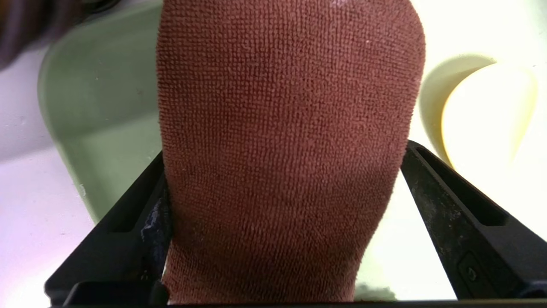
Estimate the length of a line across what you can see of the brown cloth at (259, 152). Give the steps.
True span ≈ 7.4 cm
Edges: (163, 152), (404, 152)
Span in pixels = 404 - 163 = 241 px
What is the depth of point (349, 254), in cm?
8.7
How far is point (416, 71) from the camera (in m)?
0.079
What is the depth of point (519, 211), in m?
0.139
